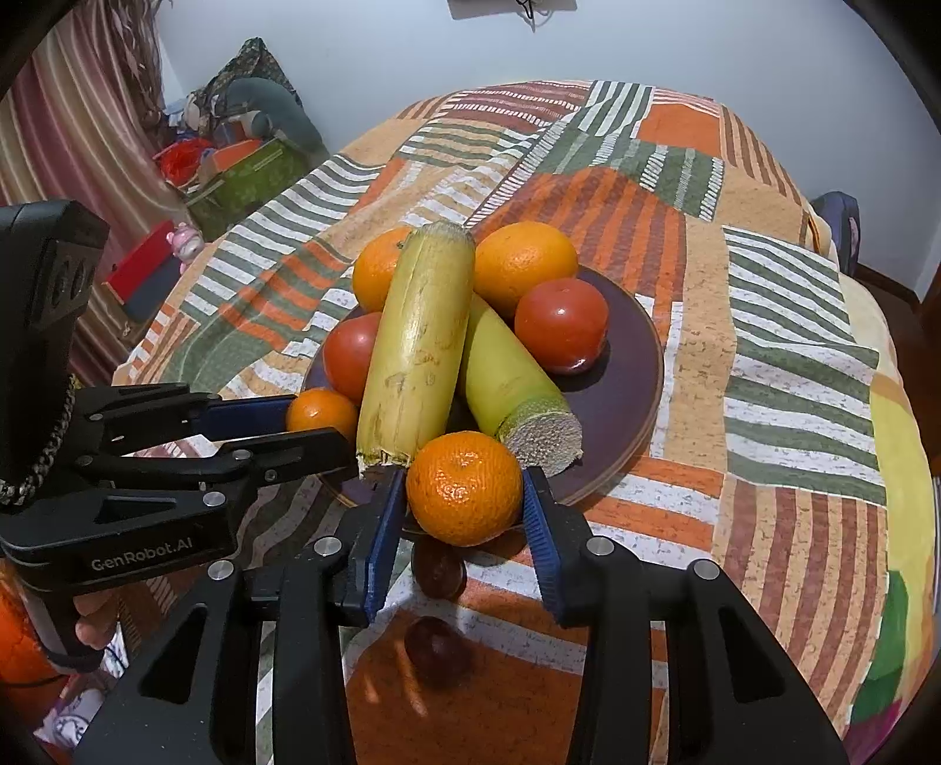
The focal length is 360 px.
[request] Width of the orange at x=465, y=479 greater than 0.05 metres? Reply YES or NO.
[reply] NO
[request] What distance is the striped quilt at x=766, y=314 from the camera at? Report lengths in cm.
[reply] about 16.8 centimetres
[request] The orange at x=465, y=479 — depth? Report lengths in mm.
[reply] about 102 millimetres
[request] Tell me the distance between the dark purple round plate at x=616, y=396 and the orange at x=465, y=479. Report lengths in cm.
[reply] about 8.8 centimetres
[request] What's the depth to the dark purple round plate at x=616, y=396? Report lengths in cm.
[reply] about 15.3 centimetres
